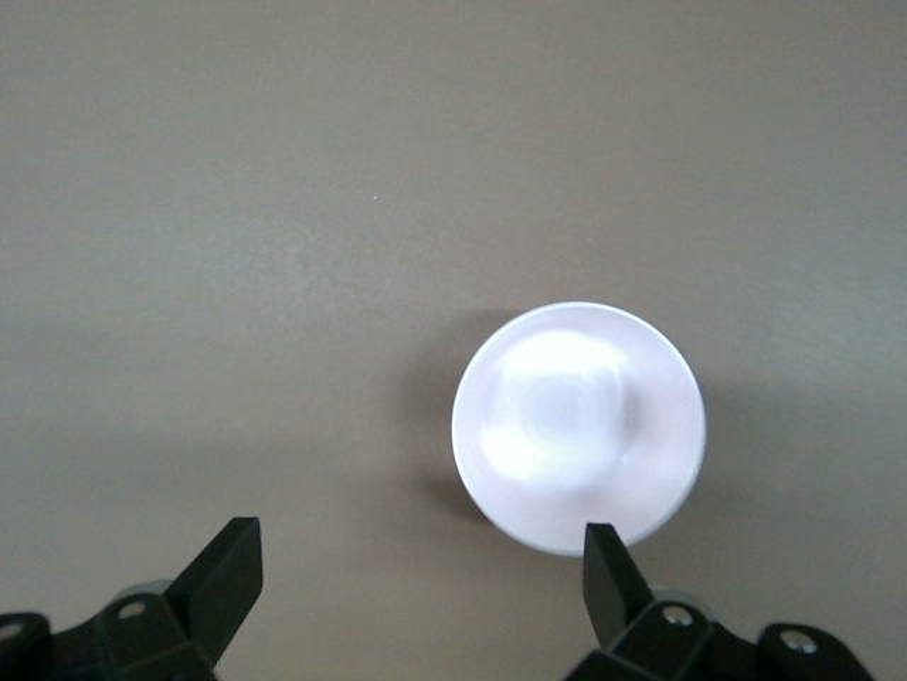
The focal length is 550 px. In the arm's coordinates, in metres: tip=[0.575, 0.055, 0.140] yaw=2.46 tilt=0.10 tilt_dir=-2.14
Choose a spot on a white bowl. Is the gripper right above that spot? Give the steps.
White bowl: at (577, 426)
Going straight down, the gripper lands at: (443, 461)
Gap right in the image ≈ 0.076 m
Gap up in the image ≈ 0.019 m
Image right, in the arm's axes = (cos(yaw), sin(yaw)) = (cos(2.46), sin(2.46)) = (-0.777, 0.630)
Image up, in the arm's axes = (-sin(yaw), cos(yaw)) = (-0.630, -0.777)
Move = gap right * image right + gap up * image up = 0.076 * (-0.777, 0.630) + 0.019 * (-0.630, -0.777) = (-0.071, 0.033) m
Goal = tip + move = (0.575, 0.055) + (-0.071, 0.033) = (0.504, 0.088) m
Distance to move = sqrt((-0.071)^2 + 0.033^2) = 0.078 m
Lined up (within 0.02 m)? 0.078 >= 0.02, so no
